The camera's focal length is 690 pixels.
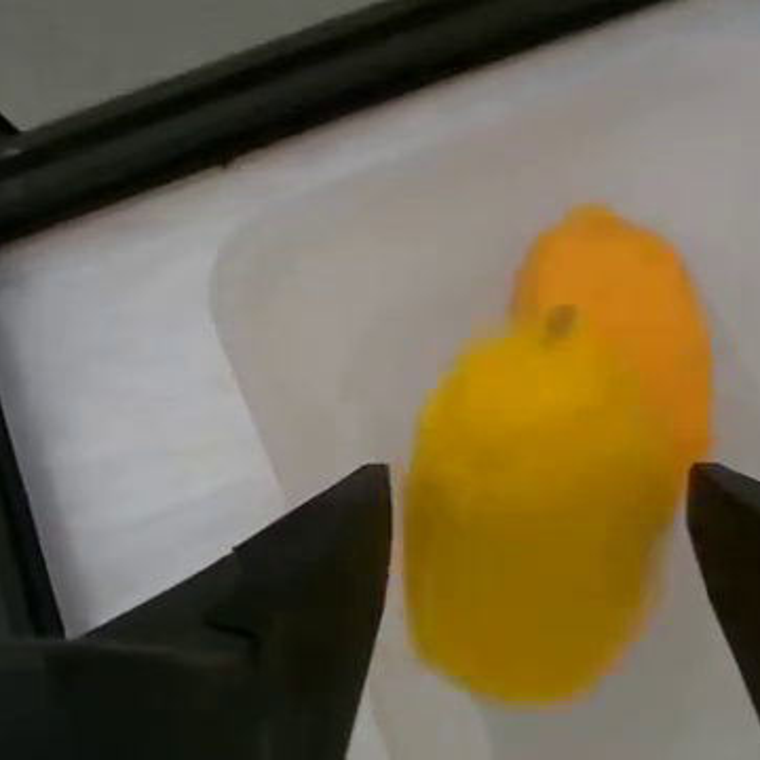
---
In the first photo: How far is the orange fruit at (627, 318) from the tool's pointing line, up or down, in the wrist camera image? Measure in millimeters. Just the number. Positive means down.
-18
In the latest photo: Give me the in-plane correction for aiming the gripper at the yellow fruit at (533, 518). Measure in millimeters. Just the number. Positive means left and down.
(+0, +6)
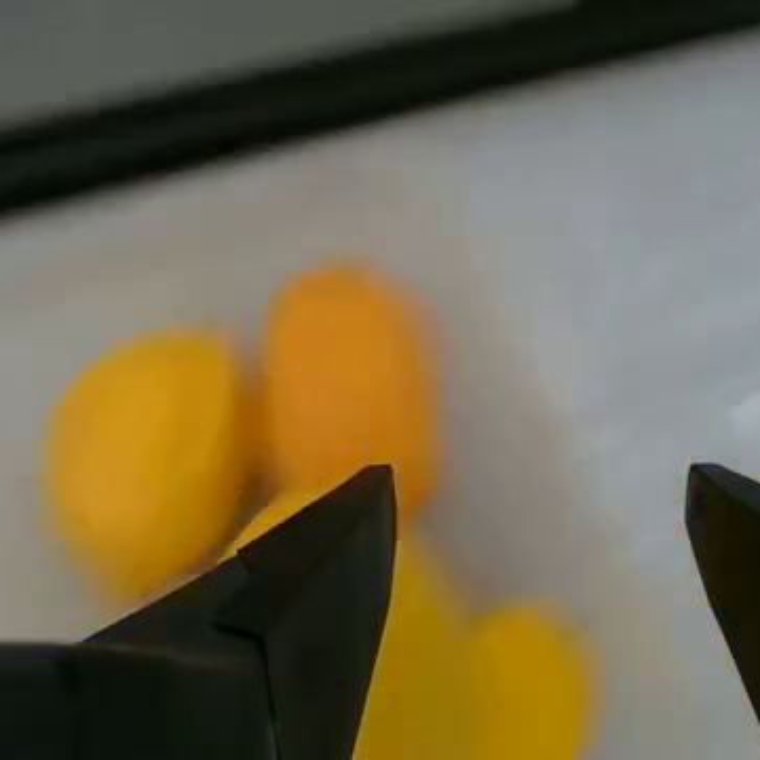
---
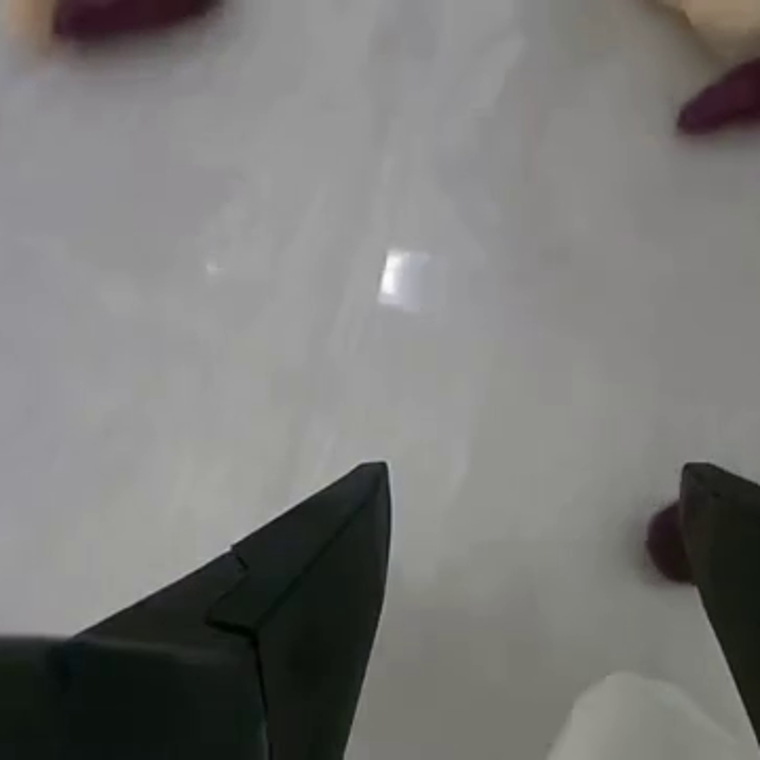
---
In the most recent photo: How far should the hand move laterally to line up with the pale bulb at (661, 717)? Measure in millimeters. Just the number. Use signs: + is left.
-35
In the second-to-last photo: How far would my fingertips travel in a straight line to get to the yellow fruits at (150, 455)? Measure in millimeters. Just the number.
96
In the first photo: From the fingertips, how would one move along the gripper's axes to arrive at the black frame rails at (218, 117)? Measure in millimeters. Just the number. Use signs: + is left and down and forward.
(+86, -62, +118)
